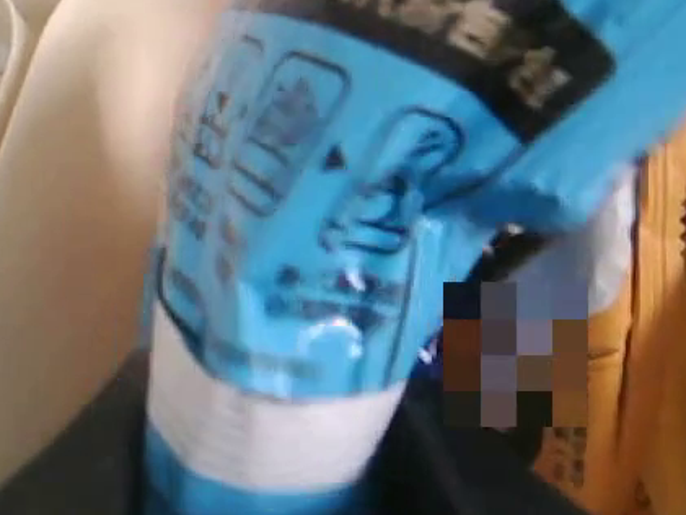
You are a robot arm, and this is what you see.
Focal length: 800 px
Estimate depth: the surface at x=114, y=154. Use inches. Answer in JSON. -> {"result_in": 10.7}
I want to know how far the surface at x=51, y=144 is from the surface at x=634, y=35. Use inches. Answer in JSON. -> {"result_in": 8.4}
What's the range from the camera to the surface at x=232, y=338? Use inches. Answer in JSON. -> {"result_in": 2.9}
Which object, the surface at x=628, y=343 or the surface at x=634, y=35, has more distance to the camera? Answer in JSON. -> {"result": "surface at x=628, y=343"}
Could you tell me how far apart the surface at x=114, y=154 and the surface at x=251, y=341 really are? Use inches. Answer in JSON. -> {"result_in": 8.5}
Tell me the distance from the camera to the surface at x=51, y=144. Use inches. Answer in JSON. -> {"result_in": 9.7}
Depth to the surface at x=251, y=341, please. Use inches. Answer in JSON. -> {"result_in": 2.9}
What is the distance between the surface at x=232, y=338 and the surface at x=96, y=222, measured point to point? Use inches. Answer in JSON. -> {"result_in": 7.9}
